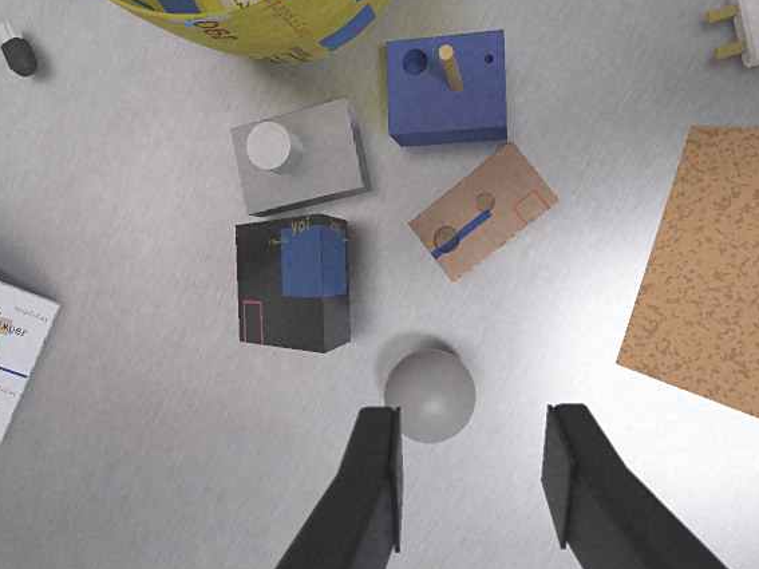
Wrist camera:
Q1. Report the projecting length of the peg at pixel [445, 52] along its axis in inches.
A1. 2.0

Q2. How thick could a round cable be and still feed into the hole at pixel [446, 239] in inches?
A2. 0.7

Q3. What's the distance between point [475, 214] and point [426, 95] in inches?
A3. 3.0

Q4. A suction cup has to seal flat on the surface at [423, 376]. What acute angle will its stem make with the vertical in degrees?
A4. 36

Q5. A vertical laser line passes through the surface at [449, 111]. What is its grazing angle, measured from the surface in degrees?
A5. 90

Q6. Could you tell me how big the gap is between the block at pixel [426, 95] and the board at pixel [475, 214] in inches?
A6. 0.2

